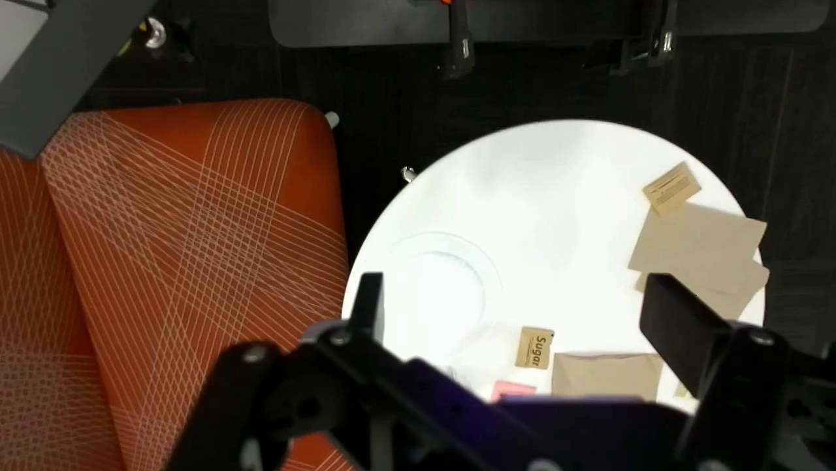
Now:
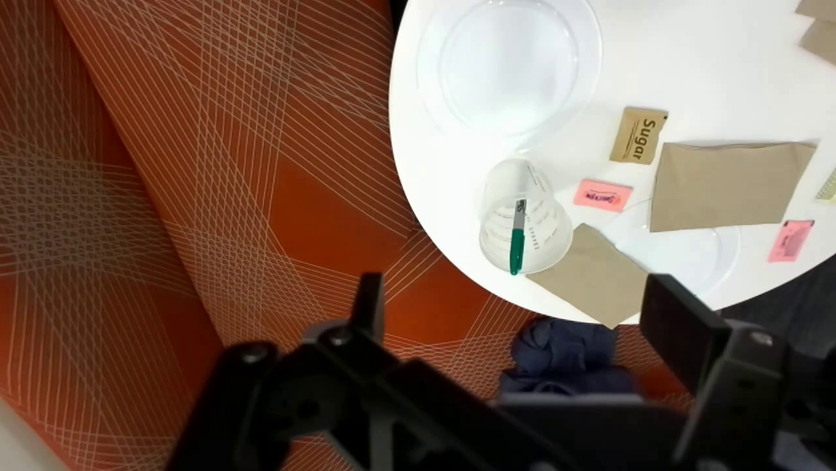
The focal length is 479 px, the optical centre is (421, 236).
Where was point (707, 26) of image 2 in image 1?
[571, 275]
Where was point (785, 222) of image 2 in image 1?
hidden
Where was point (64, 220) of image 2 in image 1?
[18, 413]
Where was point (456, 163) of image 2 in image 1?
hidden
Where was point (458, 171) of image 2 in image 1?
hidden
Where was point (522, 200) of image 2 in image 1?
hidden
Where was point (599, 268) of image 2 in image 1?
hidden
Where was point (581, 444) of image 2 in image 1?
on the gripper
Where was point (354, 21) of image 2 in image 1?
[314, 240]
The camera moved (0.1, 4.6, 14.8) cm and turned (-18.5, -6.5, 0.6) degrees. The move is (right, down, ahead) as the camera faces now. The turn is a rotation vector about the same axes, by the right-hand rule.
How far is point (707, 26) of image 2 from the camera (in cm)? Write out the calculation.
Same point in image 1: (571, 275)
Lens distortion: small
Without the rotation = (571, 275) rotated by (18.5, 6.5, -0.6) degrees = (638, 114)
Parallax in y = 114 - 26 = 88 px
Pixels from centre = 114 - 236 = -122 px
Depth = (focal length × move down - pixels from centre × move ahead) / parallax = (479 × 4.6 - (-122) × 14.8) / 88 = (2203.4 - (-1805.6)) / 88 = 4009 / 88 = 45.6 cm
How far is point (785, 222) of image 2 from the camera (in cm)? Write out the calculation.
Same point in image 1: hidden, so can't triangulate
Depth ≈ 57.6 cm
